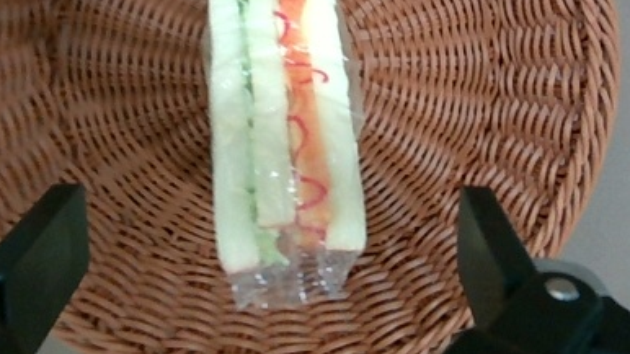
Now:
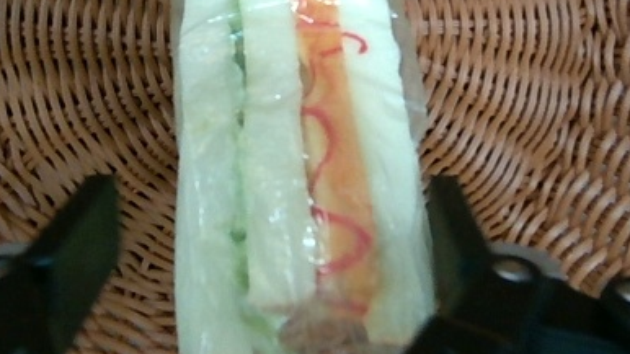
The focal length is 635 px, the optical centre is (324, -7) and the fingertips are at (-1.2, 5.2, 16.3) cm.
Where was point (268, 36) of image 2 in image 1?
[266, 72]
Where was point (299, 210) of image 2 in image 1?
[285, 172]
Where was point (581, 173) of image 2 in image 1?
[492, 167]
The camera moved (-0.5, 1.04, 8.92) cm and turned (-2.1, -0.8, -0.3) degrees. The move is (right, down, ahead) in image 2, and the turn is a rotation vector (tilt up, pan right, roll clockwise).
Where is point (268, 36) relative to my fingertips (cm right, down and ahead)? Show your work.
Match in image 1: (266, 72)
Lens distortion: small
With the camera's turn undone = (266, 72) rotated by (2.1, 0.8, 0.3) degrees = (275, 48)
Parallax in y = 48 - 36 = 12 px
Pixels from centre = 48 - (-7) = 55 px
Depth = (focal length * move down - pixels from centre * move ahead) / parallax = (635 * 1.04 - 55 * 8.92) / 12 = (660.4 - 490.6) / 12 = 169.8 / 12 = 14.2 cm
Right of the camera = (x - centre x) * depth / focal length = (268 - 324) * 14.2 / 635 = -1.3 cm
Down from the camera = (y - centre y) * depth / focal length = (36 - (-7)) * 14.2 / 635 = 1.0 cm
From the fingertips = (right, down, depth) - fingertips = (-1.3, 1.0, 14.2) - (-1.2, 5.2, 16.3) = (-0.1, -4.2, -2.1) cm
Between the fingers? no
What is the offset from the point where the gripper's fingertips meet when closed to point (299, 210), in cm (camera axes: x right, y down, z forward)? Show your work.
Match in image 1: (285, 172)
Lens distortion: small
With the camera's turn undone = (285, 172) rotated by (2.1, 0.8, 0.3) degrees = (293, 147)
Parallax in y = 147 - 210 = -63 px
Pixels from centre = 147 - (-7) = 154 px
Depth = (focal length * move down - pixels from centre * move ahead) / parallax = (635 * 1.04 - 154 * 8.92) / (-63) = (660.4 - 1373.68) / (-63) = -713.28 / (-63) = 11.3 cm
Right of the camera = (x - centre x) * depth / focal length = (299 - 324) * 11.3 / 635 = -0.4 cm
Down from the camera = (y - centre y) * depth / focal length = (210 - (-7)) * 11.3 / 635 = 3.9 cm
From the fingertips = (right, down, depth) - fingertips = (-0.4, 3.9, 11.3) - (-1.2, 5.2, 16.3) = (0.8, -1.3, -5.0) cm
Between the fingers? no
